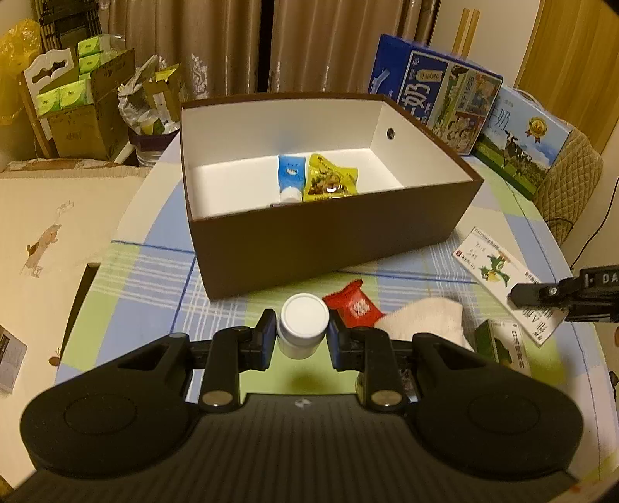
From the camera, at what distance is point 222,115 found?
379 millimetres

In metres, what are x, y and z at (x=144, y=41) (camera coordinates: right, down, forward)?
(-0.899, -1.160, 1.143)

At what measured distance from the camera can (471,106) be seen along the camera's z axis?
48.0 cm

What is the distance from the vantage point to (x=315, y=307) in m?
0.138

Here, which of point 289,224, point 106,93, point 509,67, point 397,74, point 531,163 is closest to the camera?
point 289,224

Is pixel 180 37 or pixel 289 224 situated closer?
pixel 289 224

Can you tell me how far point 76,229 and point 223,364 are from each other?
0.868 m

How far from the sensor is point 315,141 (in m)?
0.476

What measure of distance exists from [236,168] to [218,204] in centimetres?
8.7

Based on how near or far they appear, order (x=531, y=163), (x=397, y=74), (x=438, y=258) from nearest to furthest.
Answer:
(x=438, y=258)
(x=397, y=74)
(x=531, y=163)

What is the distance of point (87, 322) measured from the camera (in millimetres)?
243

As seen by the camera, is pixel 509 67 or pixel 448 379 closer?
pixel 448 379

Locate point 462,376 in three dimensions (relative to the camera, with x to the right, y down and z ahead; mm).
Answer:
(43, 35, 63)

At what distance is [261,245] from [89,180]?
0.939 metres

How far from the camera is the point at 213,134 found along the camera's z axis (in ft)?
1.308

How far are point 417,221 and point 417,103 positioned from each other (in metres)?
0.275

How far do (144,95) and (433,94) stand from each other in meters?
1.012

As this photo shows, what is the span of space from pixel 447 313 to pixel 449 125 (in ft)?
1.464

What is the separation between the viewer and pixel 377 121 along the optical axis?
48.3cm

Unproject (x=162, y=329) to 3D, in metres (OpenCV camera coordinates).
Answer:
(-0.143, 0.085, 0.260)

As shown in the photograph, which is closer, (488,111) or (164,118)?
(488,111)

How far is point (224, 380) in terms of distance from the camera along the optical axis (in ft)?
0.225

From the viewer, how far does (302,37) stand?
1187mm
